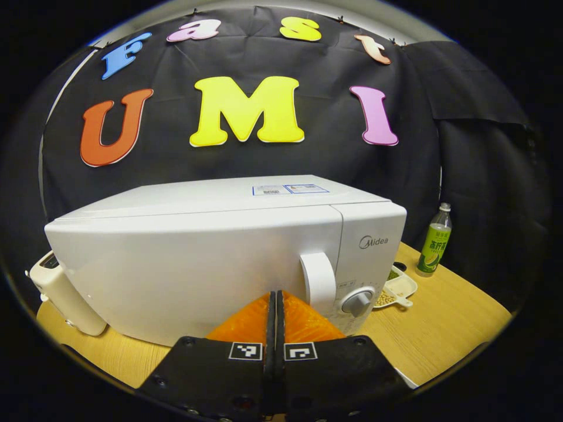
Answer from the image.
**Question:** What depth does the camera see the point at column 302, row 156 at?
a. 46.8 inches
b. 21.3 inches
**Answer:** b

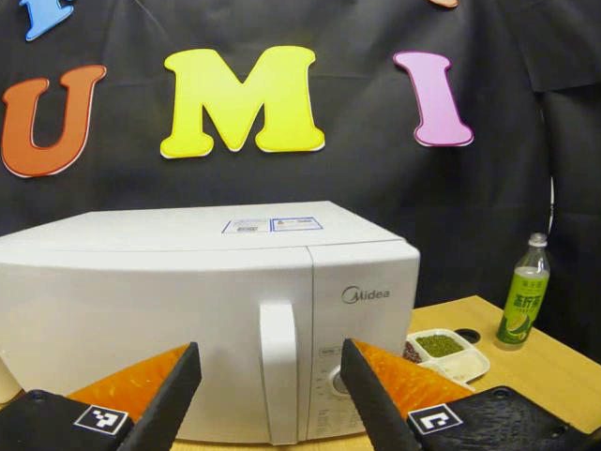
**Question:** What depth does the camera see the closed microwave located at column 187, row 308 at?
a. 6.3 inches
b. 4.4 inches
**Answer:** a

